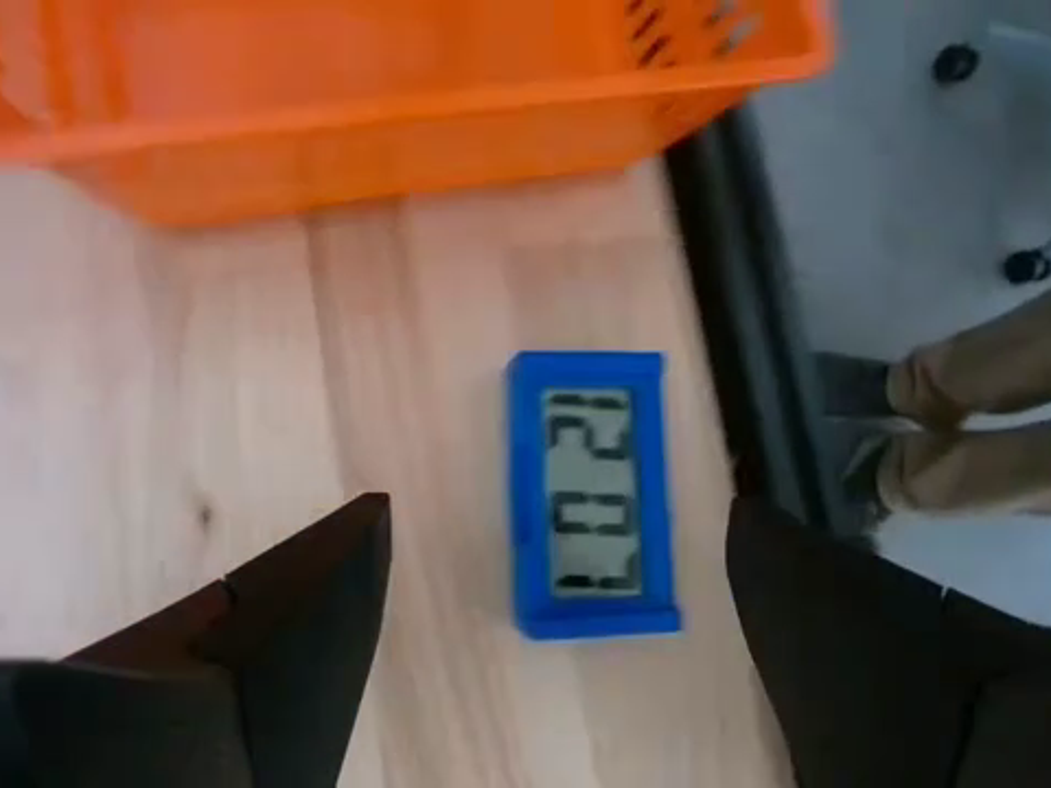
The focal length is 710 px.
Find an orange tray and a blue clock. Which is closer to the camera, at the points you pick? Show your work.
Orange tray: pixel (331, 110), depth: about 12.2 cm
Blue clock: pixel (594, 491), depth: about 16.4 cm
Comparison: 12.2 < 16.4
Answer: orange tray
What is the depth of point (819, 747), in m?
0.081
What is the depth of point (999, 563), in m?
1.056
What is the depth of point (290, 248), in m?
0.173
